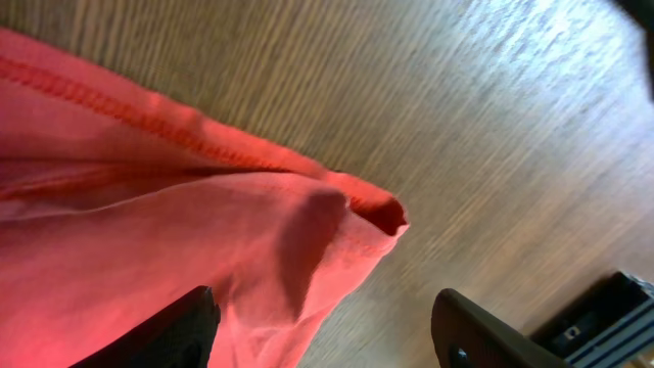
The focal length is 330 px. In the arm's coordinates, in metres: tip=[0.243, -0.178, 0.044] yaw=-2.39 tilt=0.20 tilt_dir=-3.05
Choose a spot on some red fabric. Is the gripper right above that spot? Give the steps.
Red fabric: pixel (159, 204)
Going straight down, the gripper lands at: (305, 203)
Offset right in the picture: about -0.057 m
Offset up in the picture: about 0.004 m
Picture right, in the arm's axes = (cos(yaw), sin(yaw)) = (cos(-2.39), sin(-2.39)) = (-0.731, -0.683)
Picture up, in the arm's axes = (-sin(yaw), cos(yaw)) = (0.683, -0.731)
Move = offset right * picture right + offset up * picture up = -0.057 * (-0.731, -0.683) + 0.004 * (0.683, -0.731) = (0.044, 0.036) m
New position = tip + move = (0.243, -0.178) + (0.044, 0.036) = (0.287, -0.142) m
Length of the move = sqrt(0.044^2 + 0.036^2) = 0.057 m
Lined up (within 0.02 m)? 0.057 >= 0.02, so no
